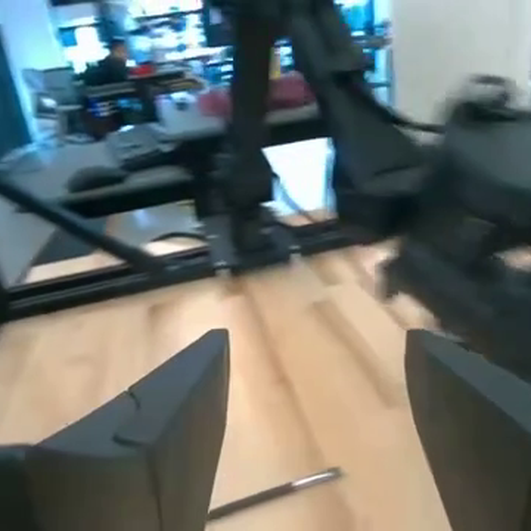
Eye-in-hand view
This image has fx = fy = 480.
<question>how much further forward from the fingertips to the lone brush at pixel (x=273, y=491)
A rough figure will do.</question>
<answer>about 7 in</answer>
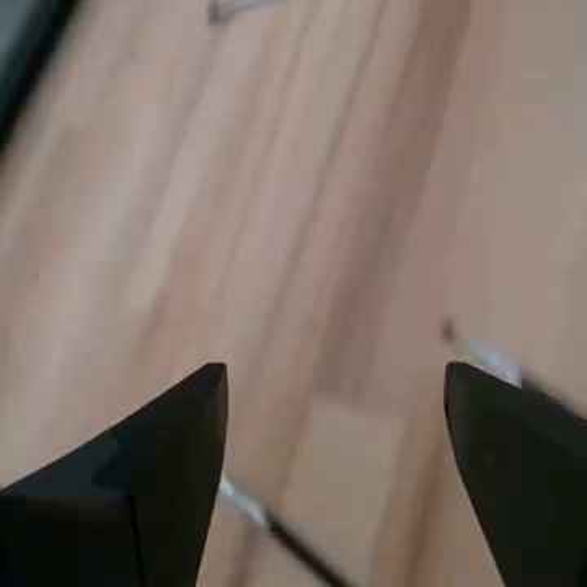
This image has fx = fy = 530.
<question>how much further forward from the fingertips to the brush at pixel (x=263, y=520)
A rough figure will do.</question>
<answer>about 3 in</answer>
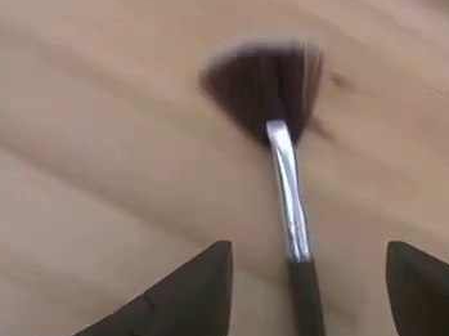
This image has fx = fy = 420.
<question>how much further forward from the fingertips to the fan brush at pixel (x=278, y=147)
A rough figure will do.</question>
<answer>about 1 in</answer>
